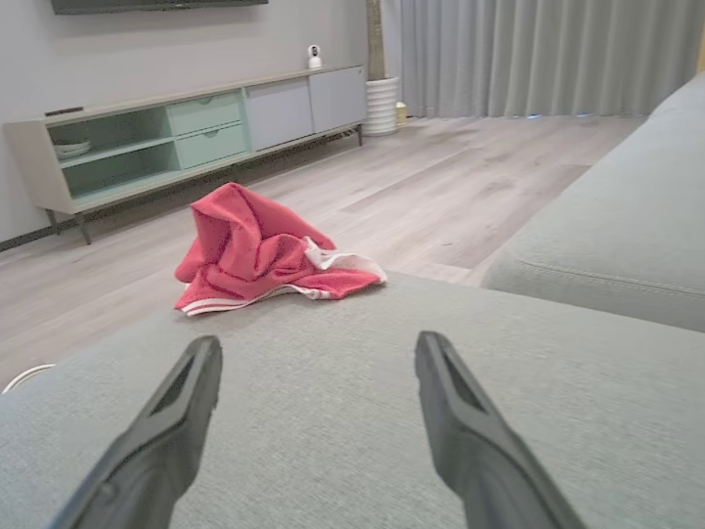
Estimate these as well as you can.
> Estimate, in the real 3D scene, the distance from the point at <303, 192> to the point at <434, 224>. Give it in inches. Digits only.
32.7
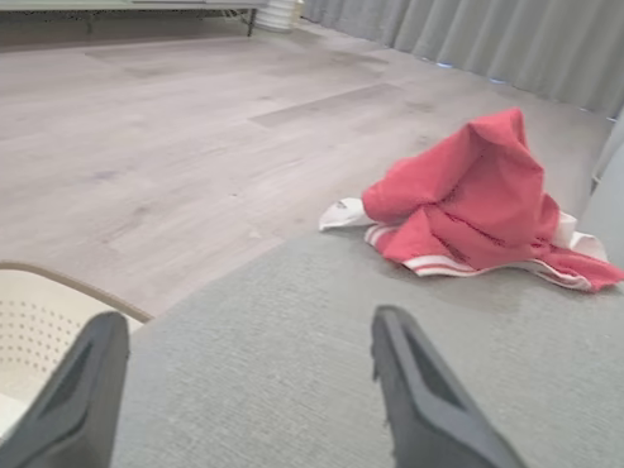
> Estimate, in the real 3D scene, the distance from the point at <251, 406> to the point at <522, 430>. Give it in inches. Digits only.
5.3
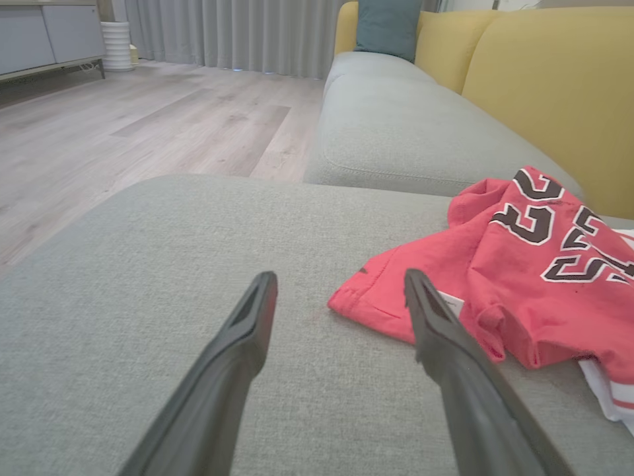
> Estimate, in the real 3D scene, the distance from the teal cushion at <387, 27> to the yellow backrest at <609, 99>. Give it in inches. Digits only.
83.3
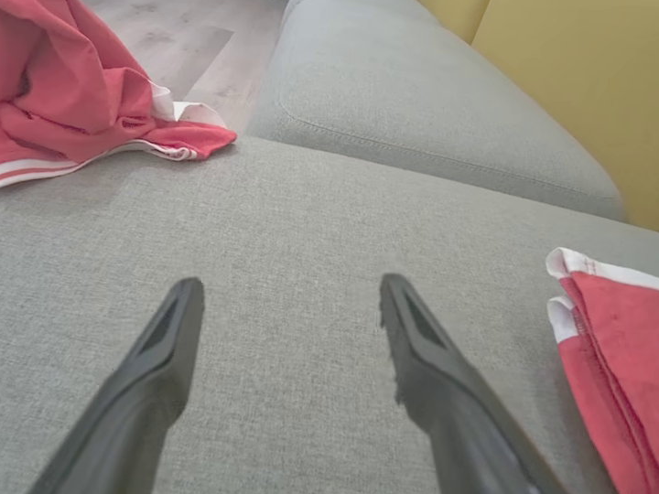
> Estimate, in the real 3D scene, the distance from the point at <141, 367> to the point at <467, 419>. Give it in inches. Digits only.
2.1
